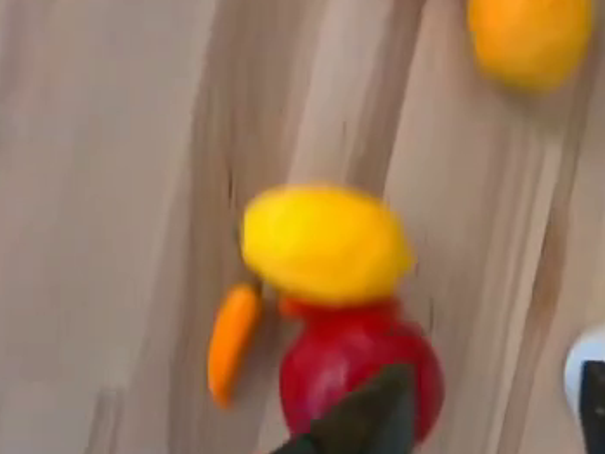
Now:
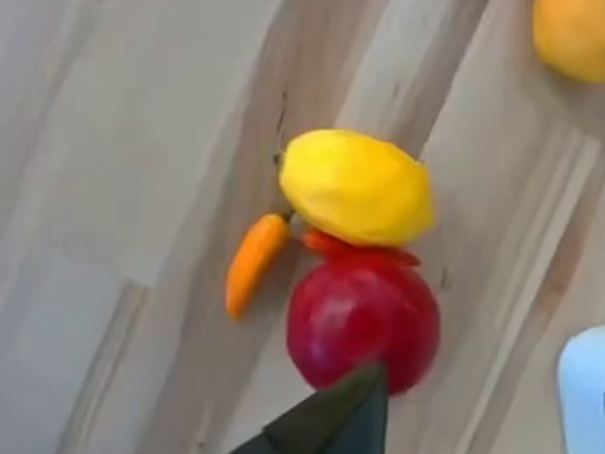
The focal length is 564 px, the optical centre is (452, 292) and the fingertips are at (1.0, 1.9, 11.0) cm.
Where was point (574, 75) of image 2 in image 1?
[522, 82]
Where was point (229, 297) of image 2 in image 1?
[213, 382]
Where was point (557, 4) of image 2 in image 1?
[492, 13]
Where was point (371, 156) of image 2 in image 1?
[334, 212]
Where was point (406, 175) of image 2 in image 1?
[375, 223]
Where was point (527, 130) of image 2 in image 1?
[487, 147]
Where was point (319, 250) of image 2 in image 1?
[299, 317]
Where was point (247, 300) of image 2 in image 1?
[232, 381]
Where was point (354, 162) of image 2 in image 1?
[318, 220]
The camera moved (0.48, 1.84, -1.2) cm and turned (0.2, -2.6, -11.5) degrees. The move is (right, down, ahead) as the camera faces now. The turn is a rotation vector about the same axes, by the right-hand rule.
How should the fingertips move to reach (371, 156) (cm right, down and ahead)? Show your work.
Same point in image 1: (334, 212)
Lens distortion: small
With the camera's turn undone = (334, 212) rotated by (-0.2, 2.6, 11.5) degrees = (378, 195)
Shift in y = 195 - 156 = 39 px
Pixels from centre = 195 - 292 = -97 px
Depth = (focal length * move down - pixels from centre * move ahead) / shift = (564 * 1.84 - (-97) * (-1.2)) / 39 = (1037.76 - 116.4) / 39 = 921.36 / 39 = 23.6 cm
Right of the camera = (x - centre x) * depth / focal length = (371 - 452) * 23.6 / 564 = -3.4 cm
Down from the camera = (y - centre y) * depth / focal length = (156 - 292) * 23.6 / 564 = -5.7 cm
From the fingertips = (right, down, depth) - fingertips = (-3.4, -5.7, 23.6) - (1.0, 1.9, 11.0) = (-4.4, -7.6, 12.6) cm
Is that point where the fingertips would close? no
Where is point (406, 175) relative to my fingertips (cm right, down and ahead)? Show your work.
Same point in image 1: (375, 223)
Lens distortion: small
With the camera's turn undone = (375, 223) rotated by (-0.2, 2.6, 11.5) degrees = (416, 214)
Shift in y = 214 - 175 = 39 px
Pixels from centre = 214 - 292 = -78 px
Depth = (focal length * move down - pixels from centre * move ahead) / shift = (564 * 1.84 - (-78) * (-1.2)) / 39 = (1037.76 - 93.6) / 39 = 944.16 / 39 = 24.2 cm
Right of the camera = (x - centre x) * depth / focal length = (406 - 452) * 24.2 / 564 = -2.0 cm
Down from the camera = (y - centre y) * depth / focal length = (175 - 292) * 24.2 / 564 = -5.0 cm
From the fingertips = (right, down, depth) - fingertips = (-2.0, -5.0, 24.2) - (1.0, 1.9, 11.0) = (-3.0, -6.9, 13.2) cm
Is that point where the fingertips would close? no
